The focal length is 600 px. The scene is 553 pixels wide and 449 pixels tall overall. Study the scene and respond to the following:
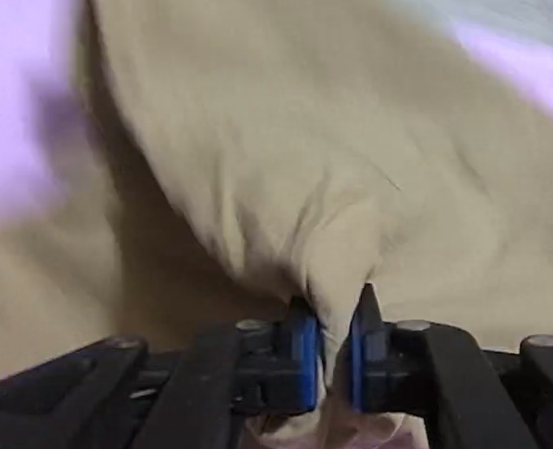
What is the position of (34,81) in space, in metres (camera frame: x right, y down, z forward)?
(-0.164, -0.091, 0.376)

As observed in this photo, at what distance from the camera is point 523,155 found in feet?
0.693

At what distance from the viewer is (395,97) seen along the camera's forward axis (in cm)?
21.9

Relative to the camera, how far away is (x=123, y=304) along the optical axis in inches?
7.78

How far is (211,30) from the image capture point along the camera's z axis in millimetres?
242

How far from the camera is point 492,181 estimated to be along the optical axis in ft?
0.679

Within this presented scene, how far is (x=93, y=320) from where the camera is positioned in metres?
0.195

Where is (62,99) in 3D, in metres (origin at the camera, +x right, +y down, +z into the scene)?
(-0.139, -0.077, 0.368)

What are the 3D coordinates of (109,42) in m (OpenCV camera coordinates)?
(-0.068, -0.071, 0.229)

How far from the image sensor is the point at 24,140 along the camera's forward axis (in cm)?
34.6

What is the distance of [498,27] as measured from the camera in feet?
3.580

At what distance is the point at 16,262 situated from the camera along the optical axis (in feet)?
0.662
